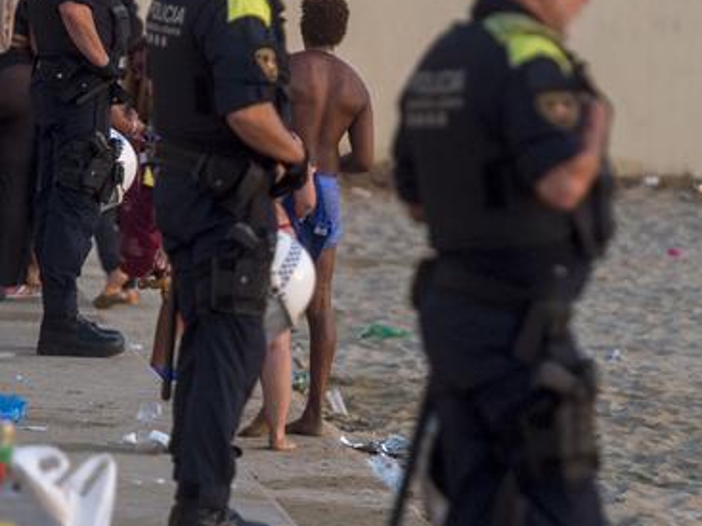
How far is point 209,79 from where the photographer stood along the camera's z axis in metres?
16.8

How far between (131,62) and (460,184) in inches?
467

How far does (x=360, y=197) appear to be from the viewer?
152 ft

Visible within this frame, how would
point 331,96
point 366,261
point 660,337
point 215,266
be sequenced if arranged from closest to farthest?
point 215,266 < point 331,96 < point 660,337 < point 366,261

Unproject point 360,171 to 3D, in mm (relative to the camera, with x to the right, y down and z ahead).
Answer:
(33, -320, 21429)

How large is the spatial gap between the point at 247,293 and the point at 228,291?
0.06 metres

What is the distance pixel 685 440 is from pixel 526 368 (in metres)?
14.5

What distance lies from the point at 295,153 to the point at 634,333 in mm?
16438

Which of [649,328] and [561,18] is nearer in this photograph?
[561,18]

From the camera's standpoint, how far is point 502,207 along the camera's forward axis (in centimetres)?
1245

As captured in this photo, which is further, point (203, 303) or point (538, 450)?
point (203, 303)

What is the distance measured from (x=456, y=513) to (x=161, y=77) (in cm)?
451

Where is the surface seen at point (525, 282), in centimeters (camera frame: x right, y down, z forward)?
(35, 4, 1252)

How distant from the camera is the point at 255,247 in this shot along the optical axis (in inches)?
659

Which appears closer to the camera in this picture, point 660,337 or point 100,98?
point 100,98

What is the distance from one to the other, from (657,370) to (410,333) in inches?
90.5

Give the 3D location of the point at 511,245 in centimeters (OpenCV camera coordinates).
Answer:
(33, -3, 1247)

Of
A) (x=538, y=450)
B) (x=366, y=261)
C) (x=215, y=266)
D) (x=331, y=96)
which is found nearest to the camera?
(x=538, y=450)

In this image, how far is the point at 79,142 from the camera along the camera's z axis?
883 inches

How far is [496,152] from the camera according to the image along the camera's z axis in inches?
489

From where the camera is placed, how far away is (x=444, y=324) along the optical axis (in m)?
12.7

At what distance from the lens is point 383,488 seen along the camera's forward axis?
21.9 m

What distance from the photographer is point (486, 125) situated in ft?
40.7
